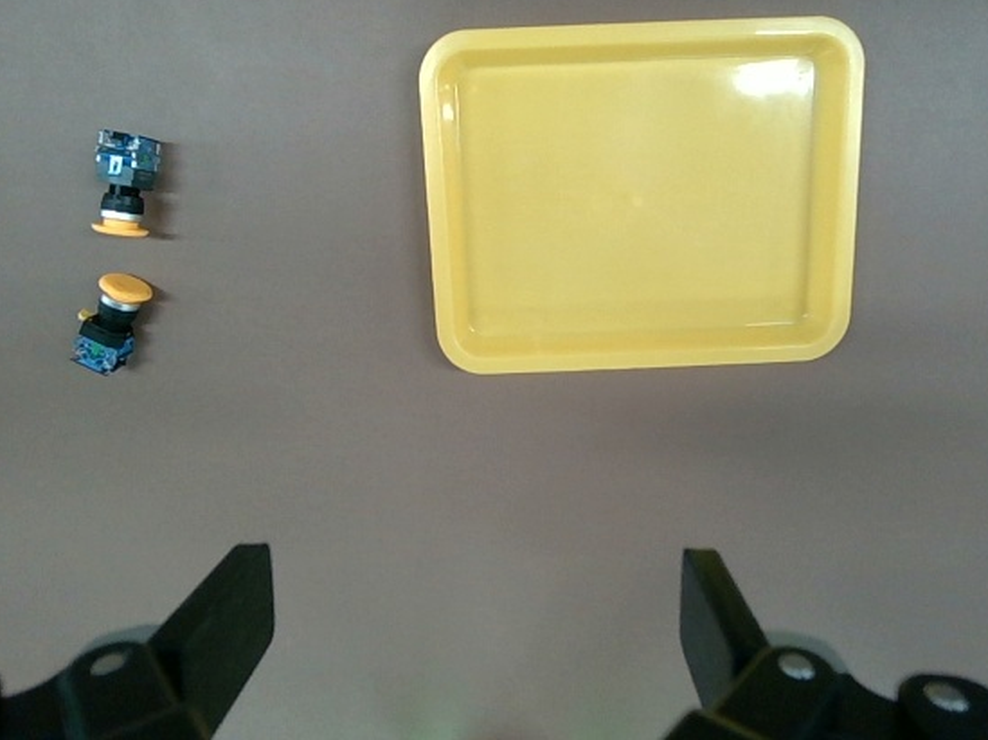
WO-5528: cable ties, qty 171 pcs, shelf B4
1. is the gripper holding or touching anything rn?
No, the gripper is open with nothing between its fingers.
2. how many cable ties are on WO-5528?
The work order lists 171 pcs.
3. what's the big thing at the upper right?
It's an empty yellow tray with rounded corners.
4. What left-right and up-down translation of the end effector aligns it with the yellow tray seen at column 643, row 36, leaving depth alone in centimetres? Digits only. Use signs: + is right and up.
[9.8, 22.1]
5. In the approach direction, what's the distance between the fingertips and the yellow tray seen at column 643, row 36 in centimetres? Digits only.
37.9
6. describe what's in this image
A yellow rectangular tray and two small parts with orange round caps and blue bodies sit on a grey surface, with two dark gripper fingers at the bottom edge.
